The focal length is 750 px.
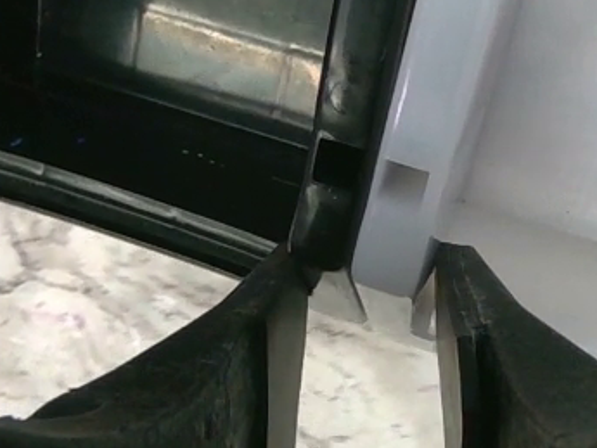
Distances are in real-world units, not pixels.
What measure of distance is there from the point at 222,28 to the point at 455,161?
89 millimetres

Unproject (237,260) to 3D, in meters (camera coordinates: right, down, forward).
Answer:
(-0.011, 0.007, 0.150)

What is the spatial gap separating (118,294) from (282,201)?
92mm

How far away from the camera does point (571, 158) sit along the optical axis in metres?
0.170

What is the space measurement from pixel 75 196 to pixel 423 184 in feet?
0.252

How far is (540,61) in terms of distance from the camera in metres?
0.164

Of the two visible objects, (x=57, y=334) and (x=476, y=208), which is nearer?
(x=476, y=208)

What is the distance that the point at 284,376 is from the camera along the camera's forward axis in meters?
0.118

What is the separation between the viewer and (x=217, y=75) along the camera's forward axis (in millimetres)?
192

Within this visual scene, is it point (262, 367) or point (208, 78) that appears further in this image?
point (208, 78)

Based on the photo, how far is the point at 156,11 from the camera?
7.57 inches

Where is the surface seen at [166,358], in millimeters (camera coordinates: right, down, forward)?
(-15, 16, 93)

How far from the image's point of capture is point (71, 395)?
82 millimetres

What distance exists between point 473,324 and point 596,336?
0.066 metres

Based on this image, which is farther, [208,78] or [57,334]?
[57,334]

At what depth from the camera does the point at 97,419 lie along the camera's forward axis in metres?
0.070

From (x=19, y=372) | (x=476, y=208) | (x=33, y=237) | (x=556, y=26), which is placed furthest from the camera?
(x=19, y=372)

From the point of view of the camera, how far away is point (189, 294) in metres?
0.228

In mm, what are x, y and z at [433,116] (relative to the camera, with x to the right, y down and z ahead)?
(21, -16, 112)

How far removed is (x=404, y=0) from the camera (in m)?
0.108

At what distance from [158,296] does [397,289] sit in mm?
118

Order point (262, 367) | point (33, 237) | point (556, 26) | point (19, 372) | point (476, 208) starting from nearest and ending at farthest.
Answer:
point (262, 367) → point (556, 26) → point (476, 208) → point (33, 237) → point (19, 372)
